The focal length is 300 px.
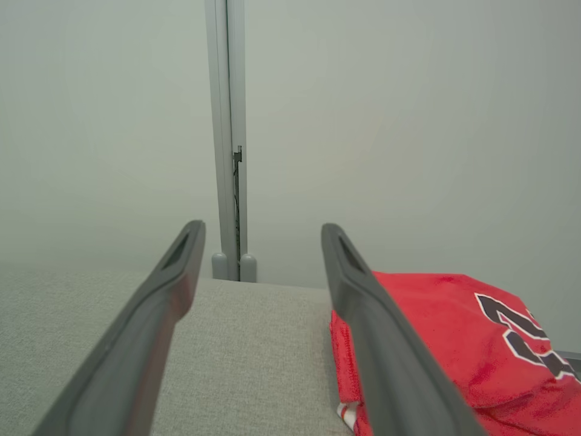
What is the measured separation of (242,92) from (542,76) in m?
0.533

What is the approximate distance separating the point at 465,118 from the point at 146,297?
64.2cm

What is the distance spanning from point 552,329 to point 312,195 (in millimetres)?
665

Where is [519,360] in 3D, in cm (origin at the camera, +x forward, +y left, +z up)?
(25.4, -19.0, -11.8)

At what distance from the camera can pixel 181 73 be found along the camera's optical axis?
1.850 ft

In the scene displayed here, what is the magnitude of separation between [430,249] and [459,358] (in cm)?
46.3

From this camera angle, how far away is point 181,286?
0.259 ft

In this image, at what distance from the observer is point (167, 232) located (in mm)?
705

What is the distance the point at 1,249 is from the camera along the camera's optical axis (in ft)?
2.552

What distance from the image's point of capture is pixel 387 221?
2.162 feet

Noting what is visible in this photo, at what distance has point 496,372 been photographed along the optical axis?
242mm

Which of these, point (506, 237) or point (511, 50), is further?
point (506, 237)

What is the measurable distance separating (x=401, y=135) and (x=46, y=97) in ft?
2.485

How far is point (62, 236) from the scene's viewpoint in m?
0.737

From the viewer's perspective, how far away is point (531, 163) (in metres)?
0.586

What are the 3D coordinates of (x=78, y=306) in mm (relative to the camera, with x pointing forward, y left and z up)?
(351, 266, -111)

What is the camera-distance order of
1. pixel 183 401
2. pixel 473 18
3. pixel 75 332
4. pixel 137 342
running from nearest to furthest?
pixel 137 342
pixel 183 401
pixel 75 332
pixel 473 18

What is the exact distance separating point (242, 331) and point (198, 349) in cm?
5.2

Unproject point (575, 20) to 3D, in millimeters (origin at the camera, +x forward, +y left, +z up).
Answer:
(488, -470, 325)

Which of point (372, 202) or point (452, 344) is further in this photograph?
point (372, 202)

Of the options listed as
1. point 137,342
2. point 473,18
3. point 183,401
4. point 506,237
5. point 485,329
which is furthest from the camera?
point 506,237

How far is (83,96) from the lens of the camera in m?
0.592

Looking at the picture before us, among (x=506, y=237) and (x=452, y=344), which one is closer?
(x=452, y=344)
